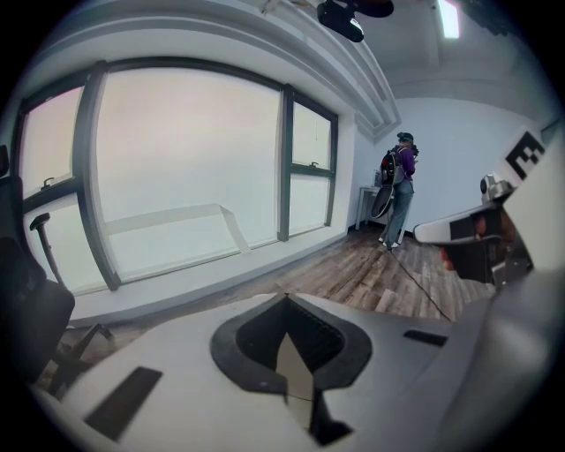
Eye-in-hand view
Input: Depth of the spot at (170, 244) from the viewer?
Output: 0.86m
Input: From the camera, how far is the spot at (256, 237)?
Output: 1.37m
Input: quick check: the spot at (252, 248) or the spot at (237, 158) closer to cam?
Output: The spot at (237, 158)
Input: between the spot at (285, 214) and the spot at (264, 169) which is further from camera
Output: The spot at (285, 214)
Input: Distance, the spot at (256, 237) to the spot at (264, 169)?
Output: 0.70m
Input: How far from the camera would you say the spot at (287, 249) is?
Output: 1.34m
